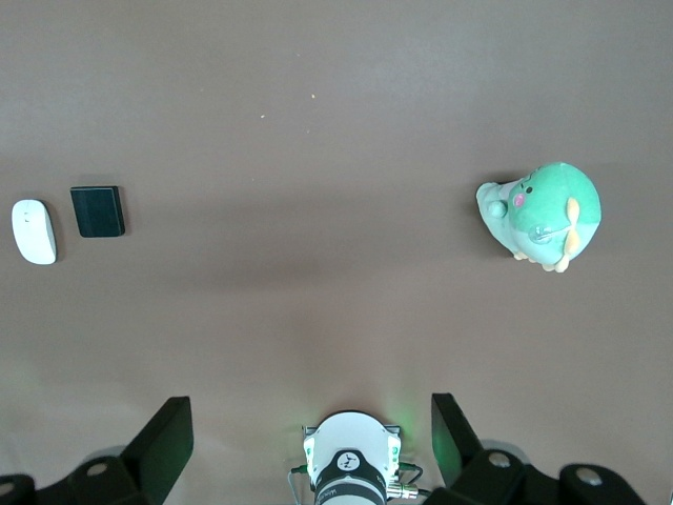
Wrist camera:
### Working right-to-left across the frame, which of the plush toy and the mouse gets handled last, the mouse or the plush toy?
The mouse

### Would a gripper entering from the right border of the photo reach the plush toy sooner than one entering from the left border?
Yes

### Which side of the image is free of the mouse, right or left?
Right

